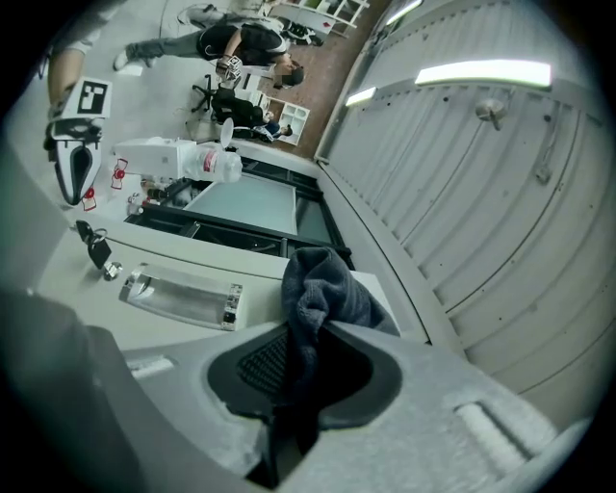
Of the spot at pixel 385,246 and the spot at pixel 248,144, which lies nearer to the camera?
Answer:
The spot at pixel 385,246.
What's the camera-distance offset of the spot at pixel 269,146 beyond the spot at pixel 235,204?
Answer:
2.10 m.
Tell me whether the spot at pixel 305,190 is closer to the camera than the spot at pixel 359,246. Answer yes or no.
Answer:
No.
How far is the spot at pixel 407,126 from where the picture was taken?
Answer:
1.33 m.
